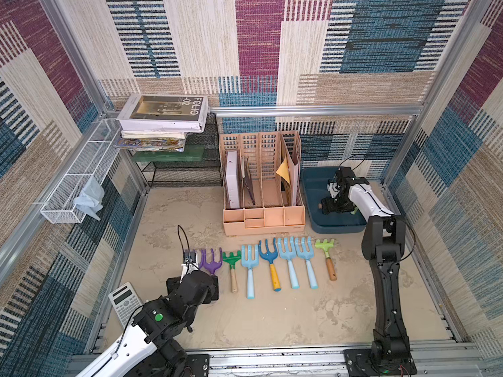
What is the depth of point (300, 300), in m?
0.883
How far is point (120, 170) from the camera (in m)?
1.077
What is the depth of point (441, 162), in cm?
90.6
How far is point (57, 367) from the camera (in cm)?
72.3
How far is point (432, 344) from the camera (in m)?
0.808
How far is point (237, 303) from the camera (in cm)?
88.0
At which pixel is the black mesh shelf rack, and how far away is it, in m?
(199, 161), 0.968 m
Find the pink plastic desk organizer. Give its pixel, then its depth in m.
(256, 176), 1.223 m
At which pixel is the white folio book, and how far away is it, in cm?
(166, 113), 84.6 cm
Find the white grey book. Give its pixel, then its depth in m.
(232, 172), 0.984 m
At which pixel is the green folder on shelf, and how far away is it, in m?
(189, 153), 1.032 m
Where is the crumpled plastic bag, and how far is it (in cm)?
(89, 201), 67.2 cm
